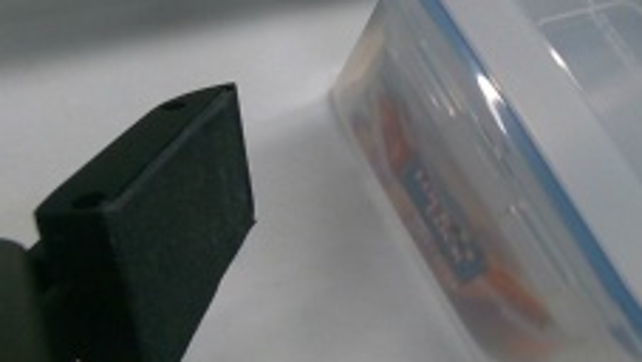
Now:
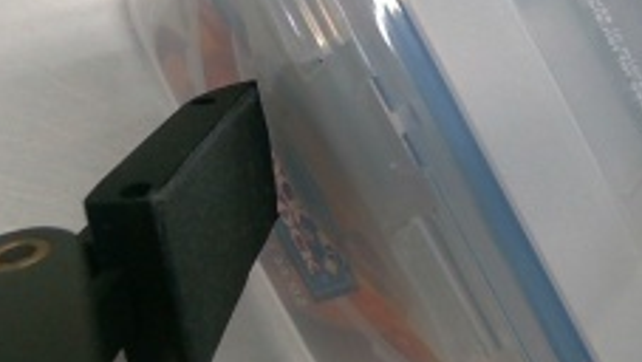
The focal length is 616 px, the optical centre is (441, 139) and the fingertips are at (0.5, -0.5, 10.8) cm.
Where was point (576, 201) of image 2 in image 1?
[624, 196]
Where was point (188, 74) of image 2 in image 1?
[373, 141]
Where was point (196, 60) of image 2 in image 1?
[378, 131]
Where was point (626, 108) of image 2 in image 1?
out of view
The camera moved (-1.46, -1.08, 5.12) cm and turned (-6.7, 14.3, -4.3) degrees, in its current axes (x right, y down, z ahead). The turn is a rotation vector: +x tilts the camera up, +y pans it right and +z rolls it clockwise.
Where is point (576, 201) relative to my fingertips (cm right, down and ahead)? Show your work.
Same point in image 1: (624, 196)
Lens distortion: small
Corrected for the turn = (624, 196) rotated by (6.7, -14.3, 4.3) degrees = (463, 130)
Parallax in x = 463 - 576 = -113 px
Pixels from centre = 463 - 441 = 22 px
Depth = (focal length * move right - pixels from centre * move ahead) / parallax = (616 * (-1.46) - 22 * 5.12) / (-113) = (-899.36 - 112.64) / (-113) = -1012 / (-113) = 9.0 cm
Right of the camera = (x - centre x) * depth / focal length = (576 - 441) * 9.0 / 616 = 2.0 cm
Down from the camera = (y - centre y) * depth / focal length = (201 - 139) * 9.0 / 616 = 0.9 cm
From the fingertips = (right, down, depth) - fingertips = (2.0, 0.9, 9.0) - (0.5, -0.5, 10.8) = (1.5, 1.4, -1.8) cm
Between the fingers? yes
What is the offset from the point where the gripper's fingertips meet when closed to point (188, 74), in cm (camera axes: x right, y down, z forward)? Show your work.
Same point in image 1: (373, 141)
Lens distortion: small
Corrected for the turn = (373, 141) rotated by (6.7, -14.3, 4.3) degrees = (211, 55)
Parallax in x = 211 - 188 = 23 px
Pixels from centre = 211 - 441 = -230 px
Depth = (focal length * move right - pixels from centre * move ahead) / parallax = (616 * (-1.46) - (-230) * 5.12) / 23 = (-899.36 - (-1177.6)) / 23 = 278.24 / 23 = 12.1 cm
Right of the camera = (x - centre x) * depth / focal length = (188 - 441) * 12.1 / 616 = -5.0 cm
Down from the camera = (y - centre y) * depth / focal length = (74 - 139) * 12.1 / 616 = -1.3 cm
From the fingertips = (right, down, depth) - fingertips = (-5.0, -1.3, 12.1) - (0.5, -0.5, 10.8) = (-5.5, -0.8, 1.3) cm
Between the fingers? no
